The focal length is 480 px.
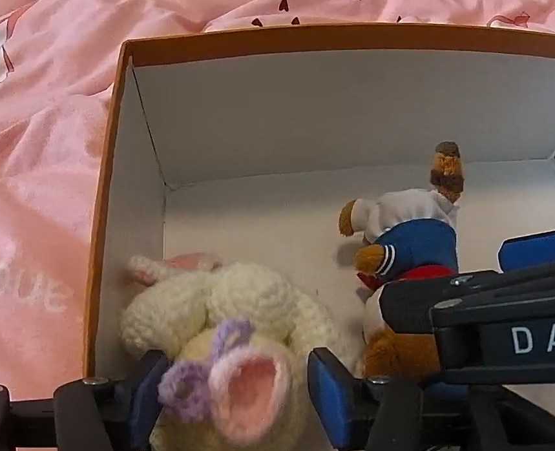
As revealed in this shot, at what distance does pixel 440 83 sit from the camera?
26.3cm

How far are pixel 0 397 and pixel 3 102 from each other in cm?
33.4

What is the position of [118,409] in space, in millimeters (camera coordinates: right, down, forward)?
(-33, 39, 93)

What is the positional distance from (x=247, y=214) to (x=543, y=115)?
0.21 metres

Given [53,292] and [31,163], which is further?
[31,163]

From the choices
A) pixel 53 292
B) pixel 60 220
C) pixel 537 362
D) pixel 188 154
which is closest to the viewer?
pixel 537 362

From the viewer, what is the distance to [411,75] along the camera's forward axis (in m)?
0.26

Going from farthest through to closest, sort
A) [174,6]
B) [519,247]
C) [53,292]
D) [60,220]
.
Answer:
[174,6] → [60,220] → [53,292] → [519,247]

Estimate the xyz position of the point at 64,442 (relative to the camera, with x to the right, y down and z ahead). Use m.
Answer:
(-0.034, 0.035, 0.068)

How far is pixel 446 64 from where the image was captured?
0.25m

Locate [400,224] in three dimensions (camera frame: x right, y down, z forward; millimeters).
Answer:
(61, -1, 234)

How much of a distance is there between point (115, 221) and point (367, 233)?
13.4cm

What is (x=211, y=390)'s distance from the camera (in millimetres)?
123

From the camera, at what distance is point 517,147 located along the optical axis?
31.7 cm

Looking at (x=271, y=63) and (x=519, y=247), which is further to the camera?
(x=271, y=63)

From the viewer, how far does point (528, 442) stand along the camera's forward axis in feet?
0.24

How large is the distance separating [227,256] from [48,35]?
0.28 metres

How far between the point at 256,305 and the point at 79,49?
0.31 metres

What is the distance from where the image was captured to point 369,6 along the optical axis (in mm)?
448

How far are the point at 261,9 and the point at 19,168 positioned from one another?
26.8 centimetres

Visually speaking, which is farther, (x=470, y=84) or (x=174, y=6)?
(x=174, y=6)

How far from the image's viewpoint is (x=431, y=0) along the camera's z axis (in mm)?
450

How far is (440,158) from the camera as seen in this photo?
0.24 m
